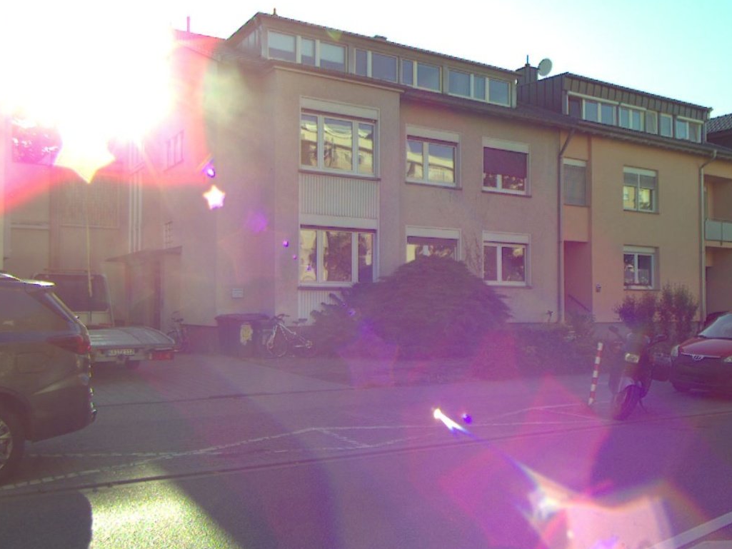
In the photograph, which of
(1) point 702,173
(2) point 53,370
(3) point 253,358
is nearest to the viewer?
(2) point 53,370

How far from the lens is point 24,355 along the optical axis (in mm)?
5973

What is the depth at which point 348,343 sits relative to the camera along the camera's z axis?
18463mm

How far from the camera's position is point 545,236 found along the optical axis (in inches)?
1022

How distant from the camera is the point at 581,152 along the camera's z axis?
1069 inches

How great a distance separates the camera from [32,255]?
87.4 feet

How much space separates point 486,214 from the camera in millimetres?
24372

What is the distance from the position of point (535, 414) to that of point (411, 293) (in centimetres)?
940

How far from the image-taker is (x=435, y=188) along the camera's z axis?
23110mm

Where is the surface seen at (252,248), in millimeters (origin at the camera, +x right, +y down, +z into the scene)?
(-3191, -708, 19485)

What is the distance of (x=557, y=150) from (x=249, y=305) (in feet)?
44.0

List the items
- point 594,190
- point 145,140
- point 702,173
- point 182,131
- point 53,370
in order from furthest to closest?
point 702,173 → point 594,190 → point 145,140 → point 182,131 → point 53,370

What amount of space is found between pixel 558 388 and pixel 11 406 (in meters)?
9.37

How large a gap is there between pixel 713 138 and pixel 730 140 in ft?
2.42

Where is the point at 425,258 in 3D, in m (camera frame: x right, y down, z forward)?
(1.66, -0.43, 20.10)

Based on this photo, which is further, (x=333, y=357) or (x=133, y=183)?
(x=133, y=183)

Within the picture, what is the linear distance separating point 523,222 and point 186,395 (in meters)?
17.2

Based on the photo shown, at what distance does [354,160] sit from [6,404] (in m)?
15.3

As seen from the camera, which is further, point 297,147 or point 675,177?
point 675,177

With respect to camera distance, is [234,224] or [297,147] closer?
[234,224]

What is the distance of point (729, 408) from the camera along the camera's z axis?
10821 millimetres

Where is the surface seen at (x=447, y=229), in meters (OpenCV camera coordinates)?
(2.66, -1.43, 23.44)

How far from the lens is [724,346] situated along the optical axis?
40.0 ft
